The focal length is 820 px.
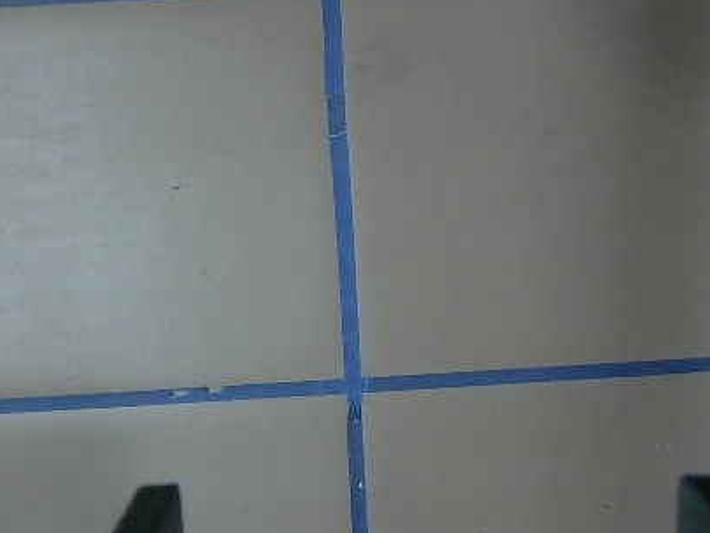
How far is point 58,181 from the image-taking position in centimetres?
45.6

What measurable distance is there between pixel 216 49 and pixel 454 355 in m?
0.225

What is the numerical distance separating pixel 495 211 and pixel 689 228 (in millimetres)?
113

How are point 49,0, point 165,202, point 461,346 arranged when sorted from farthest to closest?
point 461,346 → point 165,202 → point 49,0

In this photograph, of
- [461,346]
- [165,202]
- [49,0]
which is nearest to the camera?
[49,0]

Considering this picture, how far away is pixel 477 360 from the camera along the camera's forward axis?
1.623ft

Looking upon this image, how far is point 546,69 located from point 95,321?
0.296 meters

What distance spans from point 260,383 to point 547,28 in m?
0.264

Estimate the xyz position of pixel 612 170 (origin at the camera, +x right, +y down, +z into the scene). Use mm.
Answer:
(145, -54, 456)

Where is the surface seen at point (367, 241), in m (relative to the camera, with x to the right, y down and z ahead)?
(0.007, -0.015, 0.469)

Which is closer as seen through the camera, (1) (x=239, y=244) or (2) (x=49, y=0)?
(2) (x=49, y=0)

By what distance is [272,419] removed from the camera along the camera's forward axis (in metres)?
0.507

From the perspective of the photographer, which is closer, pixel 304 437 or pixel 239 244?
pixel 239 244

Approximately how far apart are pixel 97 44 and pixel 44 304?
155 millimetres

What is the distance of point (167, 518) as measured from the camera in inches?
5.47

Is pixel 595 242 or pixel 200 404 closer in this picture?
pixel 595 242

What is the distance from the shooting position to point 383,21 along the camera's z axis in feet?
1.403

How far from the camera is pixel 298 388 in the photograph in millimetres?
500

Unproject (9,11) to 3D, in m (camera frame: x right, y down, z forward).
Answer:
(-0.183, -0.135, 0.425)

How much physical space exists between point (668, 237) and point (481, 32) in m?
0.162

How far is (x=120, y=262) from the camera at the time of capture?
47.3cm

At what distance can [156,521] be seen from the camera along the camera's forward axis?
13.5 centimetres

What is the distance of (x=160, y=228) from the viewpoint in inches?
18.34
